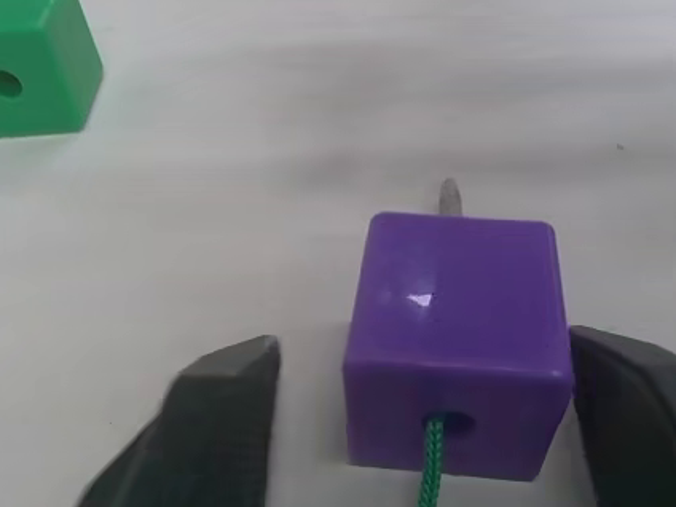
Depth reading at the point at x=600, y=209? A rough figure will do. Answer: ~14 cm
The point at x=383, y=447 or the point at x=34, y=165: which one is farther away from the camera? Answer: the point at x=34, y=165
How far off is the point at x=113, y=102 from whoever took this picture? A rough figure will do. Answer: ~18 cm
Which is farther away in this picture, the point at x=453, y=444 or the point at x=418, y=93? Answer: the point at x=418, y=93
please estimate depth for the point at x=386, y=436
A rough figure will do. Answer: ~8 cm
